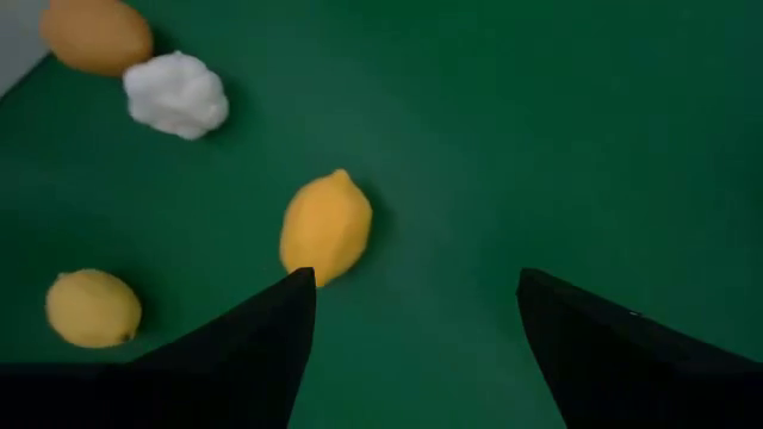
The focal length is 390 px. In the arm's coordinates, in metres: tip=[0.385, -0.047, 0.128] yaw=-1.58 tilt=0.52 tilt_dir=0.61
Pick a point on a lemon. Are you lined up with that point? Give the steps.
Lemon: pixel (324, 227)
Where the gripper would land: (471, 259)
Offset right in the picture ≈ -0.072 m
Offset up in the picture ≈ 0.018 m
Picture right, in the arm's axes = (cos(yaw), sin(yaw)) = (cos(-1.58), sin(-1.58)) = (-0.009, -1.000)
Picture up, in the arm's axes = (-sin(yaw), cos(yaw)) = (1.000, -0.009)
Move = offset right × picture right + offset up × picture up = -0.072 × (-0.009, -1.000) + 0.018 × (1.000, -0.009) = (0.019, 0.072) m
Target = tip + move = (0.385, -0.047) + (0.019, 0.072) = (0.404, 0.025) m
Length of the move = √(0.019² + 0.072²) = 0.074 m
Lined up (within 0.02 m)? 0.074 ≥ 0.02, so no
